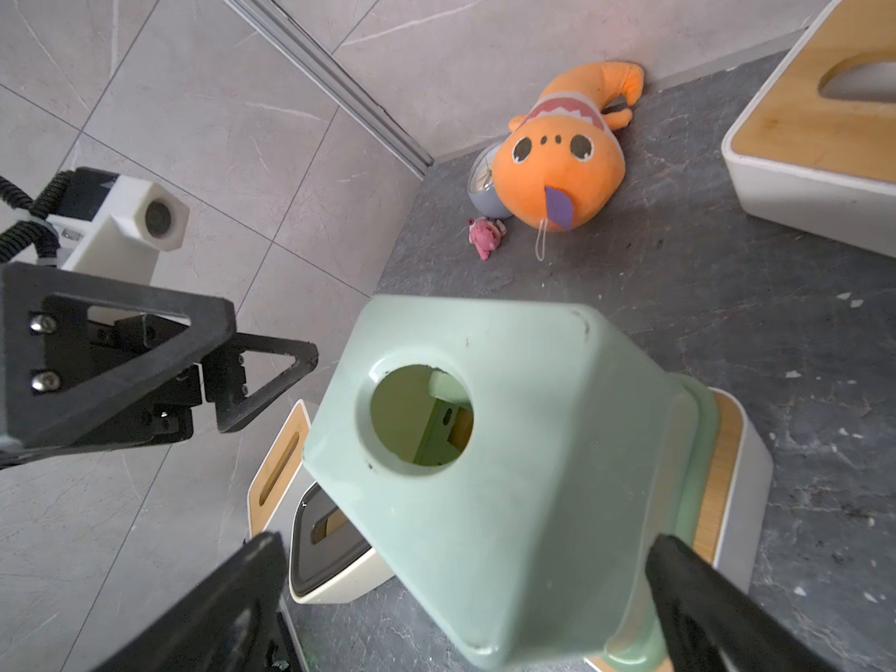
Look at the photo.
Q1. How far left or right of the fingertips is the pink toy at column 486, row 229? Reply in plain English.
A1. In the left-right direction, the pink toy at column 486, row 229 is displaced from the claw by 1.3 cm right.

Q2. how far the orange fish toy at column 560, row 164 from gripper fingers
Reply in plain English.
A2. The distance from the fingertips to the orange fish toy at column 560, row 164 is 31.7 cm.

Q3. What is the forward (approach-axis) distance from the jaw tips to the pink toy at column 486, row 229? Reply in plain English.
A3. Depth-wise, along the approach, the pink toy at column 486, row 229 lies in front of the fingers by 41.3 cm.

